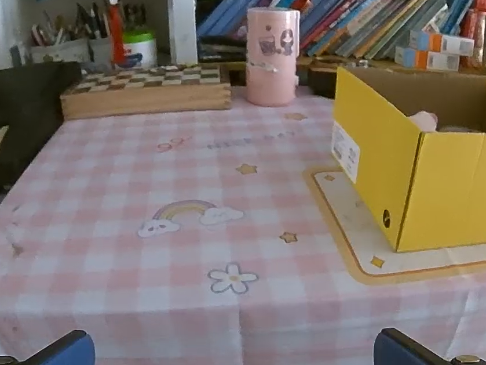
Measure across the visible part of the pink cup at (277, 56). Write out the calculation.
True size ~ 8.4 cm
Opposite edges: (246, 56), (298, 57)
Size in the image = sqrt((298 - 246)**2 + (57 - 56)**2) = 52 px
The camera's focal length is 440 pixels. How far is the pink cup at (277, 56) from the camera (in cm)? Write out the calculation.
Distance from the camera = focal length * true size / size in the image = 440 * 8.4 / 52 = 71.1 cm
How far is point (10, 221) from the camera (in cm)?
42.3
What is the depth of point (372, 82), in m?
0.485
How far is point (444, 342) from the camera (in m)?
0.357
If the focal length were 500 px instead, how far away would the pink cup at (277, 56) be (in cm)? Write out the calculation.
Distance from the camera = focal length * true size / size in the image = 500 * 8.4 / 52 = 80.8 cm
